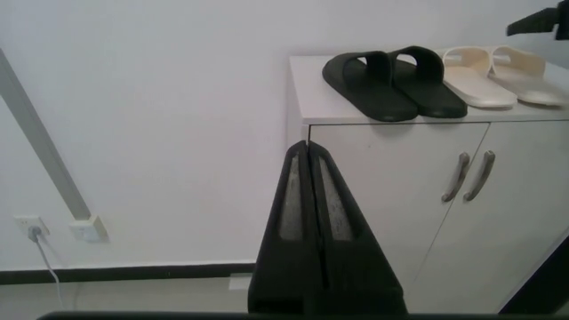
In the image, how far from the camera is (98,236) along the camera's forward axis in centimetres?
74.6

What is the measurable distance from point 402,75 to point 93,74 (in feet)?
1.781

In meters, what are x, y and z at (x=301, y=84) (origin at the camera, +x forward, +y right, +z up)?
(0.413, 0.030, 0.115)

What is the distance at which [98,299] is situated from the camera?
2.725 feet

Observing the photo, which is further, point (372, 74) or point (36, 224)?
point (36, 224)

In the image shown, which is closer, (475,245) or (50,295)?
(475,245)

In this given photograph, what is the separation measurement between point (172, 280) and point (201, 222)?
26.0cm

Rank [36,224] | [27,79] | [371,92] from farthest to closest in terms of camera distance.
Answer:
1. [36,224]
2. [27,79]
3. [371,92]

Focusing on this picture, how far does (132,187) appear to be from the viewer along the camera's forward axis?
685 millimetres

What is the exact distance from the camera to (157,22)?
1.631ft

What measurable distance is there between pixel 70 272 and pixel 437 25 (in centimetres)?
112.7

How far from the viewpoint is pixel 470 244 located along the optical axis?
1.629 feet

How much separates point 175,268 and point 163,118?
1.602ft

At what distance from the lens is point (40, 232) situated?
748 millimetres

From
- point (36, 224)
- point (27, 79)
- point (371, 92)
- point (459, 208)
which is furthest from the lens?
point (36, 224)

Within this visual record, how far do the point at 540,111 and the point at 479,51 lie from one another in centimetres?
11.9

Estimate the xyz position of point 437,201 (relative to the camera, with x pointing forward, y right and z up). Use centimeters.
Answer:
(42.6, 23.6, -5.7)

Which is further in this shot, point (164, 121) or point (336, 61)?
point (164, 121)

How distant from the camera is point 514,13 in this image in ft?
1.759

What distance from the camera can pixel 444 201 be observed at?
1.379 ft

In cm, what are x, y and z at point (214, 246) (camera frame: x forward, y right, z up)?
(82.3, -18.9, -23.8)

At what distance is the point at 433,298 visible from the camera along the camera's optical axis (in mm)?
606

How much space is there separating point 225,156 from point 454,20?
0.535 metres
